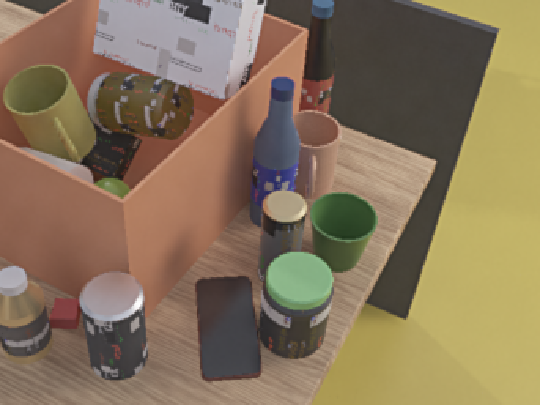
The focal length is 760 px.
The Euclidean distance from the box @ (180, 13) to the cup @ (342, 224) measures 35.4 centimeters.
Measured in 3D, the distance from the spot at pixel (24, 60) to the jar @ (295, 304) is 48.9 centimeters.
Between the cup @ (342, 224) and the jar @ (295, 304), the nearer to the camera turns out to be the jar.
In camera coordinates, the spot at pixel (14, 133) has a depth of 104.9 centimeters.
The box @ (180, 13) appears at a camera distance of 96.1 centimeters.
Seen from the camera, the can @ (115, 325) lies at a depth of 80.3 centimeters.
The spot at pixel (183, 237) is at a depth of 94.4 centimeters.
